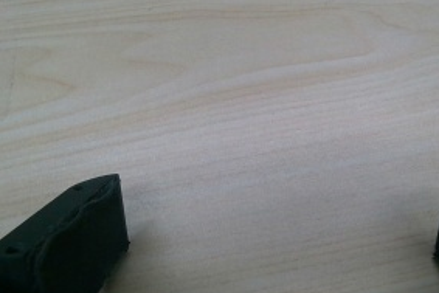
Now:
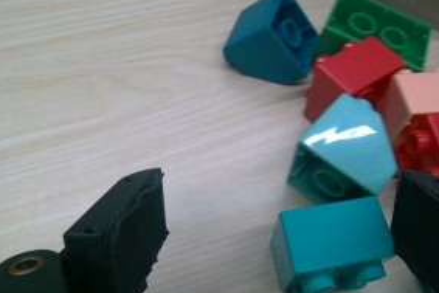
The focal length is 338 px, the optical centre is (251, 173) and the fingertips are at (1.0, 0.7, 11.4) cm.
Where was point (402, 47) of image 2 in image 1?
out of view
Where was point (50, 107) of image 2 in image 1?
[305, 40]
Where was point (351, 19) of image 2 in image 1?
out of view
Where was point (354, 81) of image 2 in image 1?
out of view
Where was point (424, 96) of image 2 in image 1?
out of view
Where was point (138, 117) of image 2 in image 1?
[414, 59]
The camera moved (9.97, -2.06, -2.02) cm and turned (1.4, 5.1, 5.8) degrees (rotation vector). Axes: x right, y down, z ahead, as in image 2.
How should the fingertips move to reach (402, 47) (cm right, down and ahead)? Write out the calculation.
Match in image 1: out of view, so can't triangulate
Estimated depth ≈ 15.2 cm
Right of the camera = (x − centre x) × depth ÷ focal length = (402 − 251) × 15.2 ÷ 338 = 6.8 cm
Down from the camera = (y − centre y) × depth ÷ focal length = (47 − 173) × 15.2 ÷ 338 = -5.7 cm
Offset = (right, down, depth) − fingertips = (6.8, -5.7, 15.2) − (1.0, 0.7, 11.4) = (5.8, -6.4, 3.8) cm
Between the fingers? no
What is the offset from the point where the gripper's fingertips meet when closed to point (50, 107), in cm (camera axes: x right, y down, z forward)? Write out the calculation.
Match in image 1: (305, 40)
Lens distortion: small
Without the rotation = (305, 40) rotated by (-1.4, -5.1, -5.8) degrees = (261, 47)
Parallax in x = 261 − 50 = 211 px
Pixels from centre = 261 − 251 = 10 px
Depth = (focal length × move right − pixels from centre × move ahead) ÷ parallax = (338 × 9.97 − 10 × (-2.02)) ÷ 211 = (3369.86 − (-20.2)) ÷ 211 = 3390.06 ÷ 211 = 16.1 cm
Right of the camera = (x − centre x) × depth ÷ focal length = (50 − 251) × 16.1 ÷ 338 = -9.6 cm
Down from the camera = (y − centre y) × depth ÷ focal length = (107 − 173) × 16.1 ÷ 338 = -3.1 cm
Offset = (right, down, depth) − fingertips = (-9.6, -3.1, 16.1) − (1.0, 0.7, 11.4) = (-10.6, -3.8, 4.7) cm
Between the fingers? no
